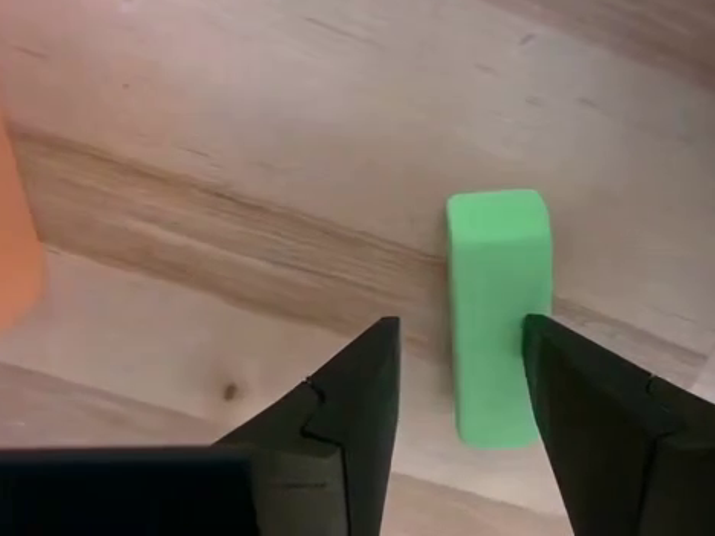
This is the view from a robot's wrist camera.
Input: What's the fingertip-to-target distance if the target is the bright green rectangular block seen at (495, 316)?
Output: About 0.8 cm
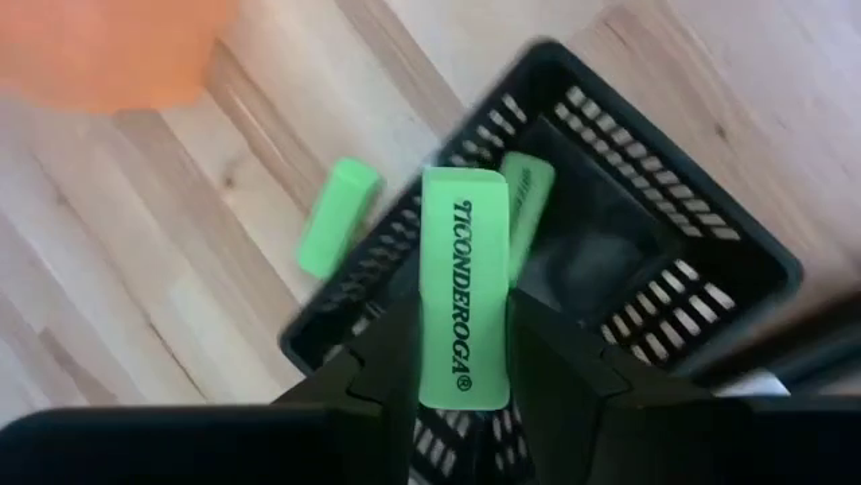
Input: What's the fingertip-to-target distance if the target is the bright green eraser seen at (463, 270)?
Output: About 1.4 cm
